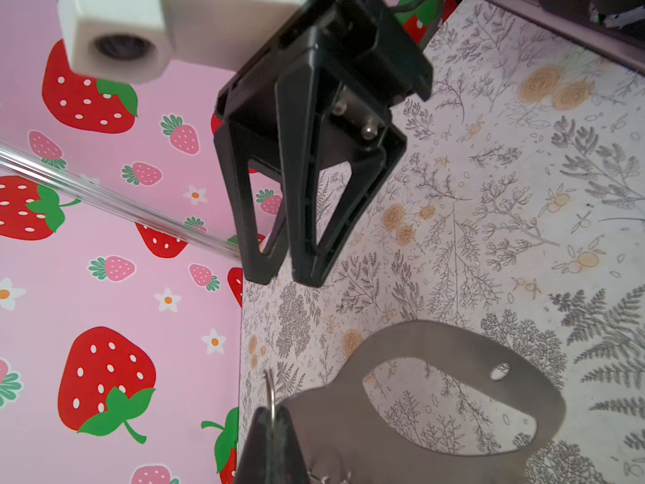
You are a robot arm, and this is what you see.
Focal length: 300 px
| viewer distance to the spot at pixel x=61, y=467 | 40 cm |
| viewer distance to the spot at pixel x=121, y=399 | 51 cm |
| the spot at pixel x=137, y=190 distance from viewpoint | 70 cm |
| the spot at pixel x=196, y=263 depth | 79 cm |
